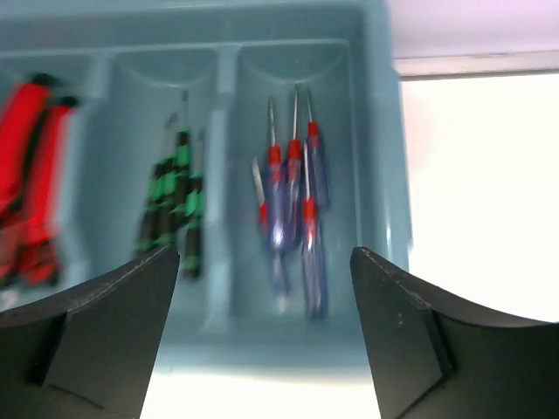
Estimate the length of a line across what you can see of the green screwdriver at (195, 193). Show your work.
True size ≈ 13.9 cm
Endpoints: (189, 276), (201, 132)
Size in pixels = √((201 − 189)² + (276 − 132)²) = 144 px
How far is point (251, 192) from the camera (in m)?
0.31
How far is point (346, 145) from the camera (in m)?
0.29
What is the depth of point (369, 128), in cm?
24.4
